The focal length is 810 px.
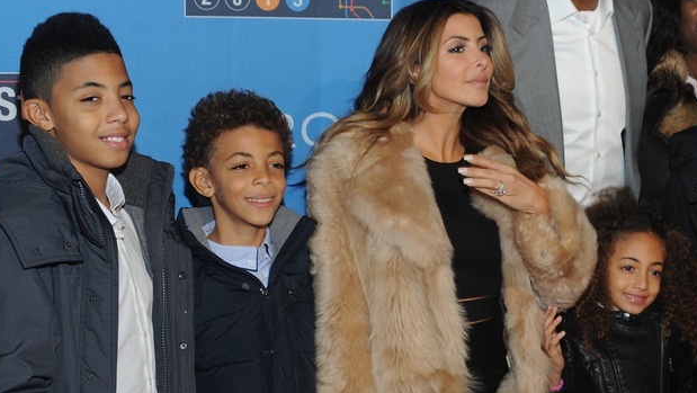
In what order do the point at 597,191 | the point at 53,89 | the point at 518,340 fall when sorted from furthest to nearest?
the point at 597,191, the point at 518,340, the point at 53,89

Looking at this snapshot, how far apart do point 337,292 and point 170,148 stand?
1001mm

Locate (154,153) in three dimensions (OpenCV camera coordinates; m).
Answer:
(-0.68, -0.15, 2.89)

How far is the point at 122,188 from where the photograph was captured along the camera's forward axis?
2168mm

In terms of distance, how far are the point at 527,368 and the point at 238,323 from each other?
847 millimetres

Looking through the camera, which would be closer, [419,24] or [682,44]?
[419,24]

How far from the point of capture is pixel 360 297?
2.24m

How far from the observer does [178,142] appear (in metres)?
2.90

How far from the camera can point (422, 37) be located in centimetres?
243

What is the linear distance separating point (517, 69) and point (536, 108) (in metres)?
0.15

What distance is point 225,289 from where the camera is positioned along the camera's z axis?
2188 millimetres

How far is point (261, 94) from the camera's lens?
9.70ft

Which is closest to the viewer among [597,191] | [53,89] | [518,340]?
[53,89]

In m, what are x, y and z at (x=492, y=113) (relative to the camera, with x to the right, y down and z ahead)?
(0.47, -0.27, 2.61)

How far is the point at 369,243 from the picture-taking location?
2.31m

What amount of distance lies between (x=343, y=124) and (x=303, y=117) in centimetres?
56

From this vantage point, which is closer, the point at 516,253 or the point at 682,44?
the point at 516,253

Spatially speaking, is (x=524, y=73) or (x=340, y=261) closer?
(x=340, y=261)

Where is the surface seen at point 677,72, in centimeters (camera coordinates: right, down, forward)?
(125, -47, 298)

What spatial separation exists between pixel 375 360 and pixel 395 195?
1.51 ft

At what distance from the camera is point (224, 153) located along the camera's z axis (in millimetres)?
2307

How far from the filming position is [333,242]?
7.43ft

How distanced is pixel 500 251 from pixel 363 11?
43.9 inches
